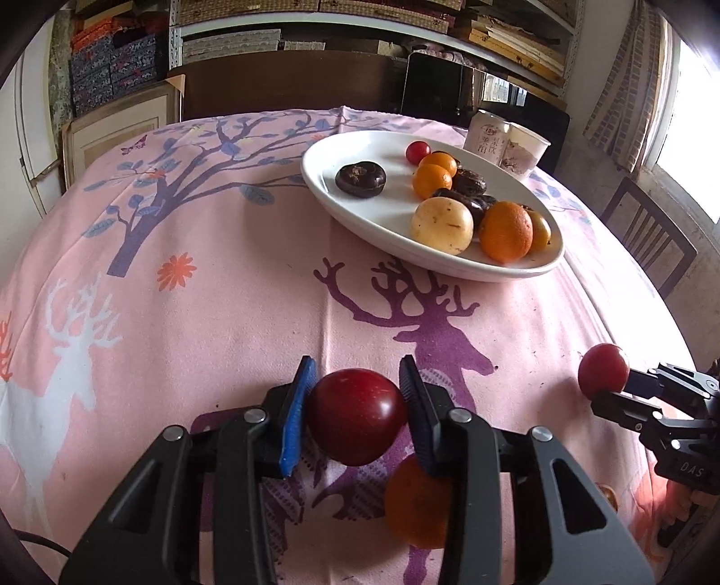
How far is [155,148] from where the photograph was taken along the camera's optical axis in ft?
1.02

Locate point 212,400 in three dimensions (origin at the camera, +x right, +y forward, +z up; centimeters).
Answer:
(-7.0, 11.6, -5.1)

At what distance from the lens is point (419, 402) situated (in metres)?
0.09

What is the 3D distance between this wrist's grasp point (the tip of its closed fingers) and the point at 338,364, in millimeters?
12

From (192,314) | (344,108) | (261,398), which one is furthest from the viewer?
(344,108)

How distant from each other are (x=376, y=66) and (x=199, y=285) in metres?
1.11

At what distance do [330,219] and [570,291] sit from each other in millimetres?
232

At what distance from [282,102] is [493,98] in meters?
2.10

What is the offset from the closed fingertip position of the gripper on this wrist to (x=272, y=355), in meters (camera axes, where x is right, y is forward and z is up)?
(-0.043, 0.007, 0.004)

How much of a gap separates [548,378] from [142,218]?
1.172 feet

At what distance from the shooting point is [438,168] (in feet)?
0.75

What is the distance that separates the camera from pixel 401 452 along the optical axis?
0.371 feet

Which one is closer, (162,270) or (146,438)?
(146,438)

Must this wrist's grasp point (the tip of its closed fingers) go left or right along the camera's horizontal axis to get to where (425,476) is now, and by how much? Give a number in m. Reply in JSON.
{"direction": "right", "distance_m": 0.023}

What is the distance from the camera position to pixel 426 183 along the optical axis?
9.09 inches

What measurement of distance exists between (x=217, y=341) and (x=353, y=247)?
0.372 feet

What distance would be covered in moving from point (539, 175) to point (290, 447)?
0.55m

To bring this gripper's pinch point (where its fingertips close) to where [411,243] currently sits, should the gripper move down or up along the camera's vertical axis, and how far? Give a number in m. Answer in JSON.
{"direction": "up", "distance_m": 0.064}

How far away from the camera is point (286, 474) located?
0.215 ft

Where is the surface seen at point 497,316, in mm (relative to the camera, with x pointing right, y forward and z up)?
(98, 175, -14)

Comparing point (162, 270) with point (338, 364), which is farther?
point (162, 270)

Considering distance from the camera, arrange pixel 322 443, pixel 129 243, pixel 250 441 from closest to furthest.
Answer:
pixel 250 441 < pixel 322 443 < pixel 129 243

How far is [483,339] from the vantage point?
16.1cm

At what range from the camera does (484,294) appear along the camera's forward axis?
0.614ft

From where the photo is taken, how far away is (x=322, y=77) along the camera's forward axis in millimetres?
809

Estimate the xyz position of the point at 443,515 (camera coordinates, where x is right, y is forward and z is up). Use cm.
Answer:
(2.9, 6.7, -7.3)

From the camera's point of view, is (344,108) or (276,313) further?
(344,108)
